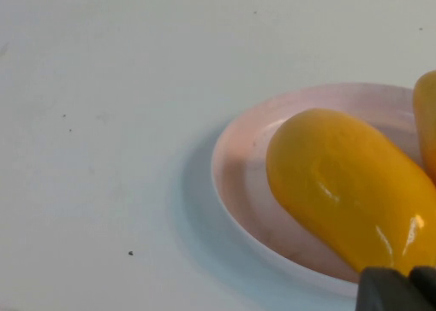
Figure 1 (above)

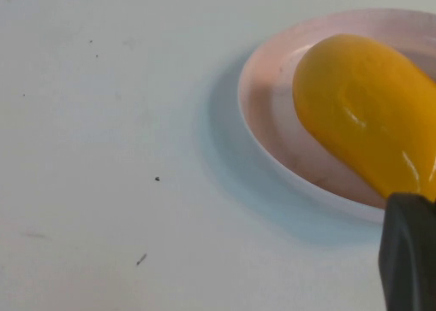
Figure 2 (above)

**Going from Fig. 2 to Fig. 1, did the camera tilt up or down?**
Up.

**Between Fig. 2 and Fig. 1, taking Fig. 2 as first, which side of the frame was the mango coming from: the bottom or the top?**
The top.

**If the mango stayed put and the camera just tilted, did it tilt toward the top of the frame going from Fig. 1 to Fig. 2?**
No.

